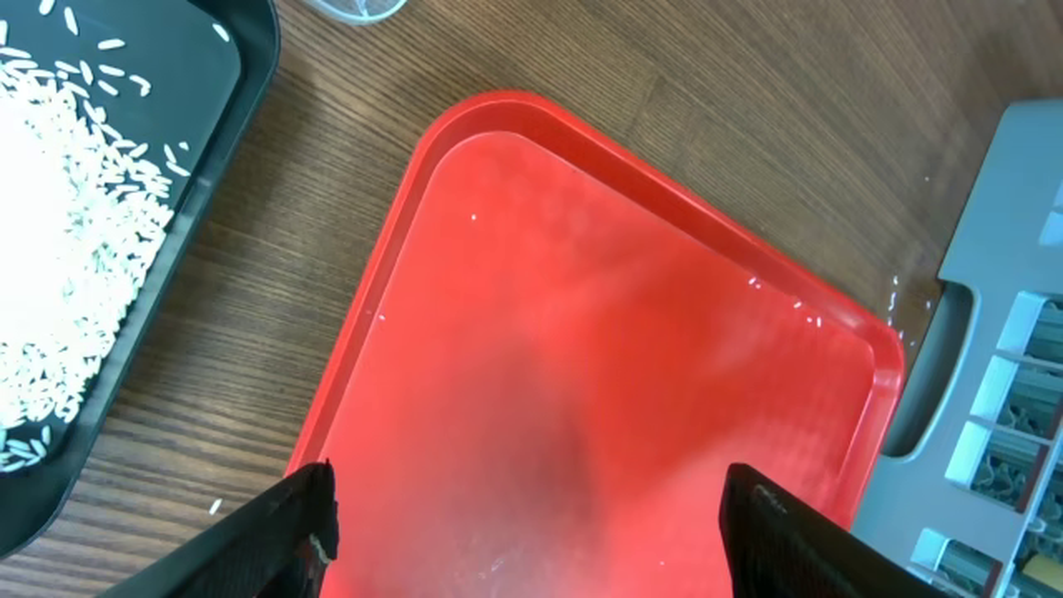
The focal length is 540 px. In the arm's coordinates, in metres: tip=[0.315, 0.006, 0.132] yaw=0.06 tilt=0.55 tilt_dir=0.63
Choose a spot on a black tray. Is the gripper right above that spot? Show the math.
Black tray: at (35, 490)
Where the gripper would land: (369, 331)
Gap right in the image ≈ -0.105 m
Gap up in the image ≈ -0.039 m
Image right, in the arm's axes = (cos(yaw), sin(yaw)) = (cos(0.06), sin(0.06)) = (0.998, 0.060)
Image up, in the arm's axes = (-sin(yaw), cos(yaw)) = (-0.060, 0.998)
Move = gap right × image right + gap up × image up = -0.105 × (0.998, 0.060) + (-0.039) × (-0.060, 0.998) = (-0.102, -0.045) m
Goal = tip + move = (0.315, 0.006) + (-0.102, -0.045) = (0.213, -0.039) m
Length of the move = √((-0.102)² + (-0.045)²) = 0.111 m
Lined up (within 0.02 m)? 0.111 ≥ 0.02, so no
